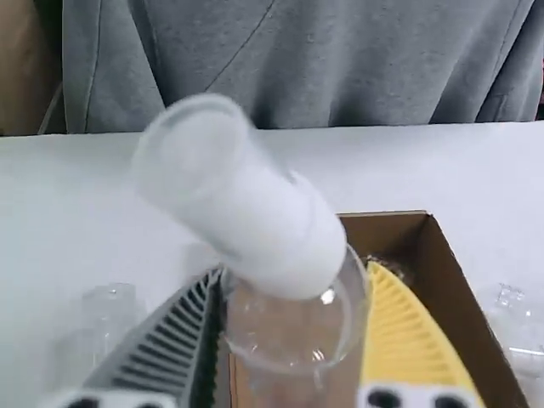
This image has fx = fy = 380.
Find the depth of the spot at column 59, row 161. A rough figure will do. Answer: 15 inches
Find the depth of the spot at column 510, row 314. A rough figure will do. Answer: 12 inches
Find the depth of the spot at column 150, row 235. A rough figure will do. Answer: 13 inches
Find the depth of the spot at column 505, row 223. A rough figure will do. Answer: 14 inches
